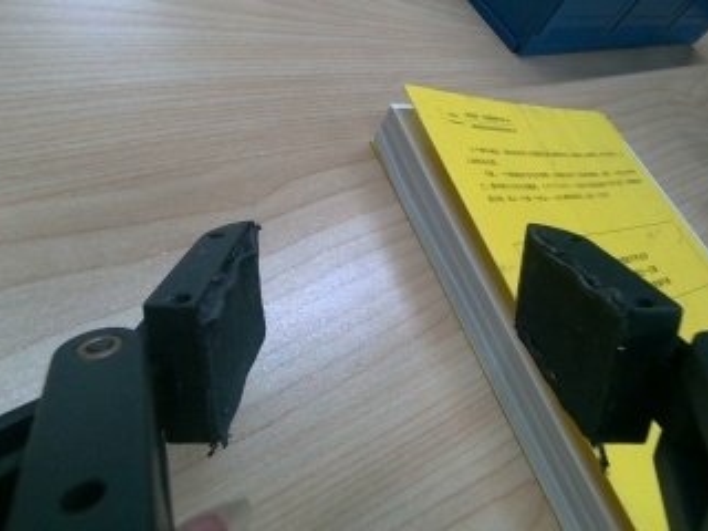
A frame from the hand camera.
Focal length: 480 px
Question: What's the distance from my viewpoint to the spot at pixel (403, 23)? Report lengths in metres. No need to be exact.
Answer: 0.26 metres or so.

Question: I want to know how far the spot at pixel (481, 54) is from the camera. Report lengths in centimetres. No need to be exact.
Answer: I'd estimate 27 centimetres.

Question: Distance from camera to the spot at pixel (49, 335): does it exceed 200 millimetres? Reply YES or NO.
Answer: NO

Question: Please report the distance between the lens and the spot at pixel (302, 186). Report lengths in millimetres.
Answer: The spot at pixel (302, 186) sits about 175 millimetres away.

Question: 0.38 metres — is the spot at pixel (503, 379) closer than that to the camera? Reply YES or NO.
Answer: YES

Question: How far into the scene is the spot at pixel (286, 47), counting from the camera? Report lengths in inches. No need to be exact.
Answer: Around 8 inches.

